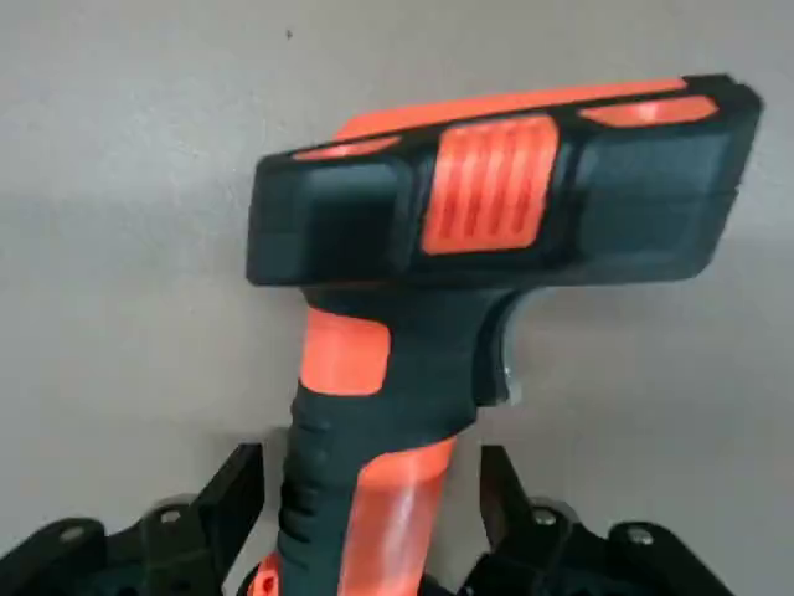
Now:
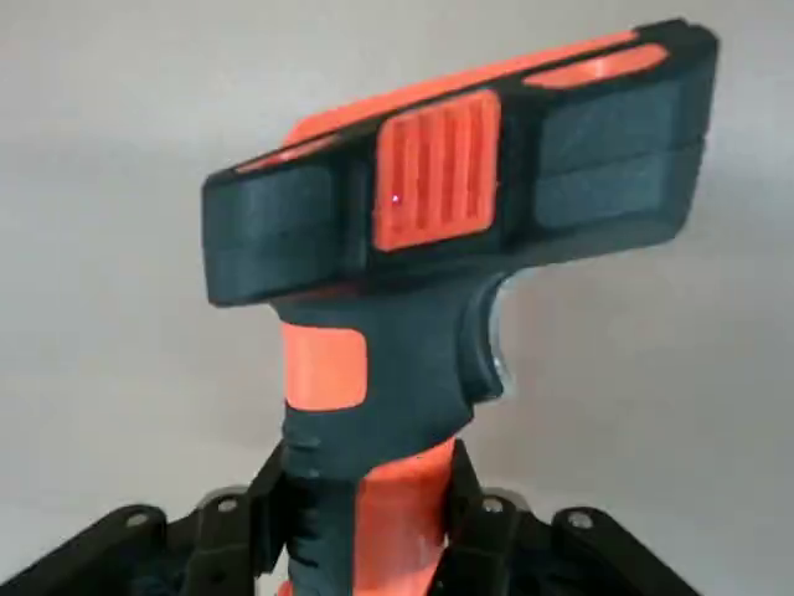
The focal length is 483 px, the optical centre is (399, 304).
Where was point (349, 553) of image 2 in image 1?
moved
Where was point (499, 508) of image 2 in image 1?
on the gripper
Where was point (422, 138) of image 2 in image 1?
moved
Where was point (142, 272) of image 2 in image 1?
out of view
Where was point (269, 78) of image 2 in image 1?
out of view
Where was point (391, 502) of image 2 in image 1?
moved
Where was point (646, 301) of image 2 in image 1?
[768, 254]
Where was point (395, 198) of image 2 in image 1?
moved
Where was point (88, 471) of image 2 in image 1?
out of view
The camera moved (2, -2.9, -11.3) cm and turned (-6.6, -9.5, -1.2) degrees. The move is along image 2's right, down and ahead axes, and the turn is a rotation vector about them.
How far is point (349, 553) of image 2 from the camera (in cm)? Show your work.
In image 1: it moved, so can't triangulate
Depth by eye ≈ 11.7 cm
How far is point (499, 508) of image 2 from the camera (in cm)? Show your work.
In image 1: it moves with the camera, so can't triangulate
Depth by eye ≈ 10.4 cm
